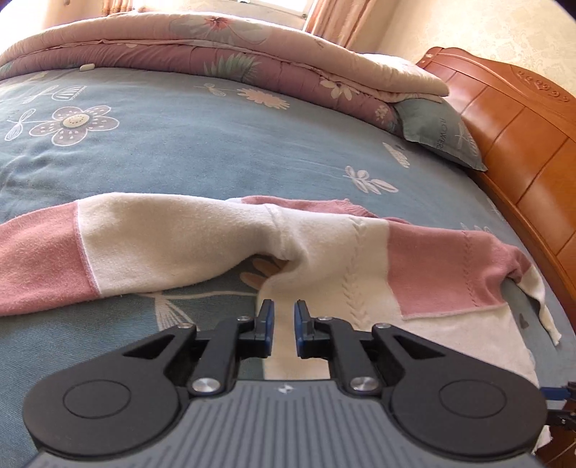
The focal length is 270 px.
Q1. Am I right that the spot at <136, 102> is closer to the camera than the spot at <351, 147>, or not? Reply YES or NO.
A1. YES

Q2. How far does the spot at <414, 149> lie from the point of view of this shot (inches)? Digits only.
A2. 32.1

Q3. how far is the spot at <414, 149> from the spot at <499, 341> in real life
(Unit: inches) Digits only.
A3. 28.5

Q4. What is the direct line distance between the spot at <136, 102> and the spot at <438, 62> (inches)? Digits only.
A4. 64.7

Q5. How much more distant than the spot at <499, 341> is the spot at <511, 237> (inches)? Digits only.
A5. 14.0

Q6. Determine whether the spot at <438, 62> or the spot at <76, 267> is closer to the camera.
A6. spot at <76, 267>

